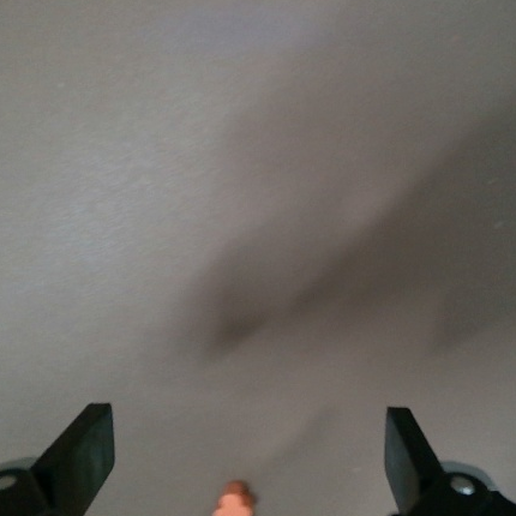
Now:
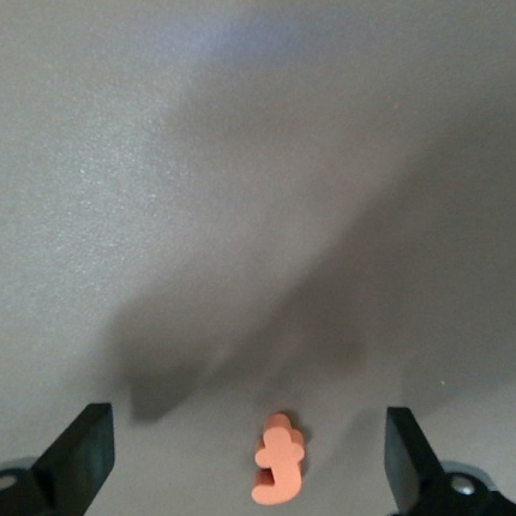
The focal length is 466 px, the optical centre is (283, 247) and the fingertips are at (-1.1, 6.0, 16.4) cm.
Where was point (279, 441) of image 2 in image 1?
[232, 504]
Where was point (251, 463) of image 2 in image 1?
[212, 515]
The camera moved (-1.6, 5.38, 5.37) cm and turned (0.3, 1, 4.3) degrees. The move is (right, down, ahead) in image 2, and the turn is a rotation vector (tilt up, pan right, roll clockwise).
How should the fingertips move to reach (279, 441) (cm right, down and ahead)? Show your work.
Same point in image 1: (232, 504)
Lens distortion: small
With the camera's turn undone = (232, 504) rotated by (-0.3, -1, -4.3) degrees = (243, 511)
Parallax in y = 511 − 441 = 70 px
Pixels from centre = 511 − 247 = 264 px
Depth = (focal length × move down − pixels from centre × move ahead) ÷ parallax = (466 × 5.38 − 264 × 5.37) ÷ 70 = (2507.08 − 1417.68) ÷ 70 = 1089.4 ÷ 70 = 15.6 cm
Right of the camera = (x − centre x) × depth ÷ focal length = (279 − 283) × 15.6 ÷ 466 = -0.1 cm
Down from the camera = (y − centre y) × depth ÷ focal length = (441 − 247) × 15.6 ÷ 466 = 6.5 cm
Offset = (right, down, depth) − fingertips = (-0.1, 6.5, 15.6) − (-1.1, 6.0, 16.4) = (1.0, 0.5, -0.8) cm
Between the fingers? yes
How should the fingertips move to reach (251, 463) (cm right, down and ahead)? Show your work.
Same point in image 1: (212, 515)
Lens distortion: small
With the camera's turn undone = (212, 515) rotated by (-0.3, -1, -4.3) degrees = (224, 524)
Parallax in y = 524 − 463 = 61 px
Pixels from centre = 524 − 247 = 277 px
Depth = (focal length × move down − pixels from centre × move ahead) ÷ parallax = (466 × 5.38 − 277 × 5.37) ÷ 61 = (2507.08 − 1487.49) ÷ 61 = 1019.59 ÷ 61 = 16.7 cm
Right of the camera = (x − centre x) × depth ÷ focal length = (251 − 283) × 16.7 ÷ 466 = -1.1 cm
Down from the camera = (y − centre y) × depth ÷ focal length = (463 − 247) × 16.7 ÷ 466 = 7.7 cm
Offset = (right, down, depth) − fingertips = (-1.1, 7.7, 16.7) − (-1.1, 6.0, 16.4) = (0.0, 1.7, 0.3) cm
Between the fingers? no
